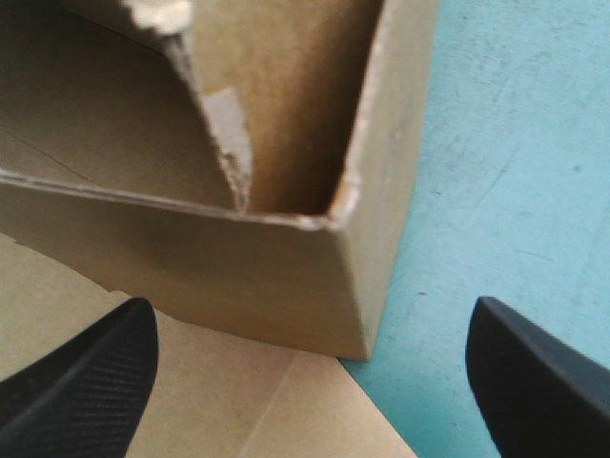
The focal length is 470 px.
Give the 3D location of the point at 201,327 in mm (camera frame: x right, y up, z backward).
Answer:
(-52, -62, -241)

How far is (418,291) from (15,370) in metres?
0.21

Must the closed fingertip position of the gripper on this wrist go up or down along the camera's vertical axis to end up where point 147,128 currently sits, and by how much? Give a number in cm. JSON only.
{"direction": "up", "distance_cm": 8.0}

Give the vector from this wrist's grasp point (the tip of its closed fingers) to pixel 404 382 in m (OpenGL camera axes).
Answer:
(0.046, -0.050, -0.099)

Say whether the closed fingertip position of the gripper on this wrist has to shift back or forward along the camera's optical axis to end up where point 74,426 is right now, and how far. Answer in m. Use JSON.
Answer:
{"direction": "back", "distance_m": 0.039}

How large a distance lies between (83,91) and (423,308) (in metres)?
0.25

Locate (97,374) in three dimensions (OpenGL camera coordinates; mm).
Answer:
(-40, -32, -92)

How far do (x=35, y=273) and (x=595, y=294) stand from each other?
28.9 centimetres

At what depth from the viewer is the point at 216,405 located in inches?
8.89

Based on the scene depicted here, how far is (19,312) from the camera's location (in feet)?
0.84

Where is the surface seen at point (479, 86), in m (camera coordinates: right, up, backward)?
(0.104, 0.071, -0.280)

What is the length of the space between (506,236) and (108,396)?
0.677ft

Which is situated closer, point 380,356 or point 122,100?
point 380,356

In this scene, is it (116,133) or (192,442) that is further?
(116,133)

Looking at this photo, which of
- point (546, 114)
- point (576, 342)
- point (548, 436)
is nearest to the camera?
point (548, 436)

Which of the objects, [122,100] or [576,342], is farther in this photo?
[122,100]

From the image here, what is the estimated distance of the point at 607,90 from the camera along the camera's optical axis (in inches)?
10.54

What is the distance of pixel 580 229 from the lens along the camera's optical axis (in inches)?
9.43

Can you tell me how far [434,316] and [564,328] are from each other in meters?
0.06

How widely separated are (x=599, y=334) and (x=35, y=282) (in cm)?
28.7

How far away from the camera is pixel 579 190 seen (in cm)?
24.7

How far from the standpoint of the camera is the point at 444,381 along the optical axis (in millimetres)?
219

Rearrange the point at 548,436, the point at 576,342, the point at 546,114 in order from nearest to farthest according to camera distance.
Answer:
the point at 548,436
the point at 576,342
the point at 546,114

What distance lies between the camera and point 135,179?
0.28 metres

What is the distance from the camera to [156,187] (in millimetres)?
273

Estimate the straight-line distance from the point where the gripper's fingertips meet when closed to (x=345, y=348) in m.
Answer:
0.08

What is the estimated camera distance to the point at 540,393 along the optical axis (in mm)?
88
